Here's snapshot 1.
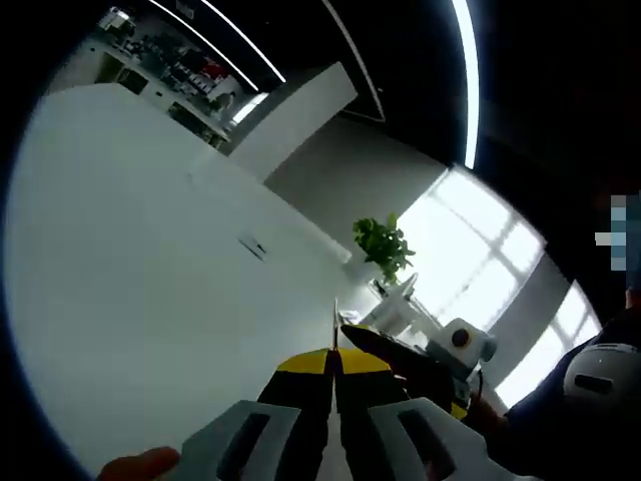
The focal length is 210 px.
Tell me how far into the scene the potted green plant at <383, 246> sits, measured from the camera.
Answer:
101 centimeters from the camera.
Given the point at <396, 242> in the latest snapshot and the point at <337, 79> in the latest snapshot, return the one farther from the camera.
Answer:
The farther one is the point at <337, 79> in the latest snapshot.
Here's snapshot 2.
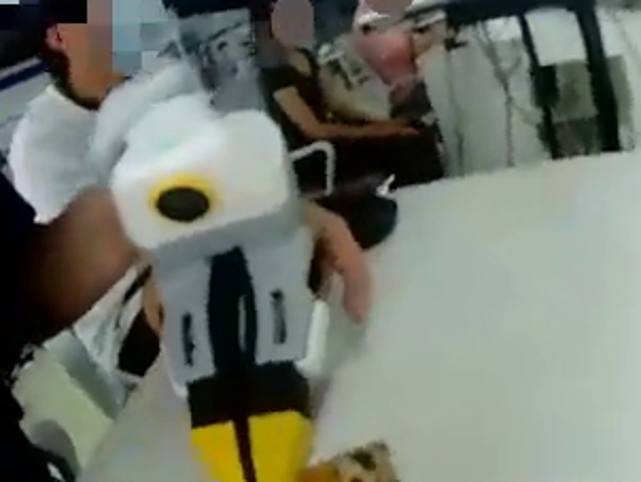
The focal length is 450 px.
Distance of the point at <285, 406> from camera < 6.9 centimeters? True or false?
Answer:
False.
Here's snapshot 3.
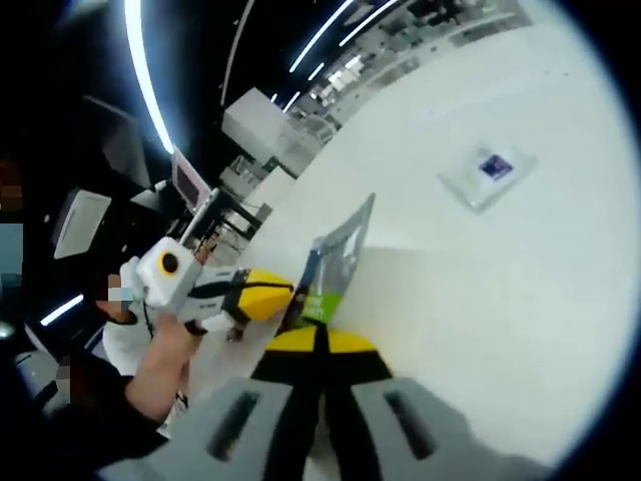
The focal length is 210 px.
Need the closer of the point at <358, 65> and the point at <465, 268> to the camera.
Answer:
The nearer one is the point at <465, 268>.
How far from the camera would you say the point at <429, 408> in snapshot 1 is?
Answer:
It's 5 centimeters away.
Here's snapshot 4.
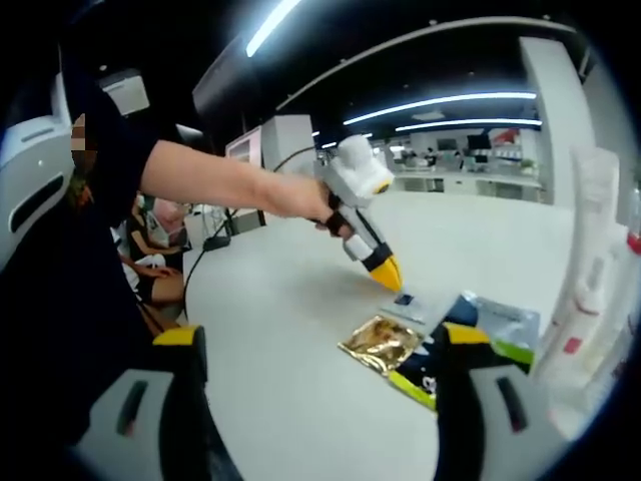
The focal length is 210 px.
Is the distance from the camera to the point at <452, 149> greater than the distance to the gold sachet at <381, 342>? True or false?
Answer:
True.
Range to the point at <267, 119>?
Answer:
466 centimeters or so.
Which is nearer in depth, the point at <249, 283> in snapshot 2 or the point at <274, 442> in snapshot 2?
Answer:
That's the point at <274, 442> in snapshot 2.
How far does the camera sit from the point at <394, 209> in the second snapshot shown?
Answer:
Roughly 35 centimeters.
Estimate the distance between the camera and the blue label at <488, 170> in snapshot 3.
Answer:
11 centimeters, roughly.
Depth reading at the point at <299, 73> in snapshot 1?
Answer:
About 224 centimeters.
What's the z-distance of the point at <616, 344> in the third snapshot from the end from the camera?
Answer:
Maybe 16 centimeters.
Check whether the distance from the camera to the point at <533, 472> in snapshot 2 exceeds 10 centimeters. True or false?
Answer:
True.
